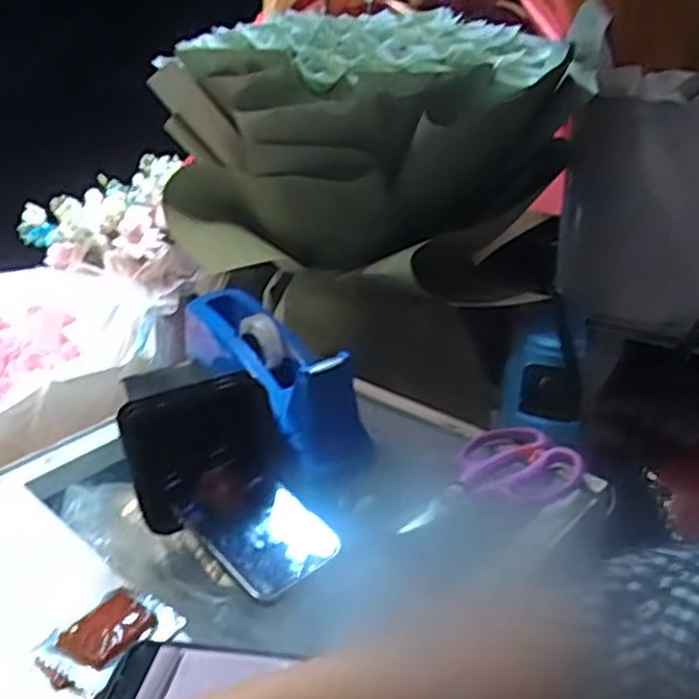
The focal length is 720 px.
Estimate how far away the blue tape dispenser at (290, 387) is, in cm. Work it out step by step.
Edge pixels: (226, 288), (362, 470)
Real span: about 19.4 cm
Apparent span = sqrt((362 - 226)^2 + (470 - 288)^2) = 227 px
Depth = focal length * real span / apparent span = 720 * 19.4 / 227 = 61.5 cm
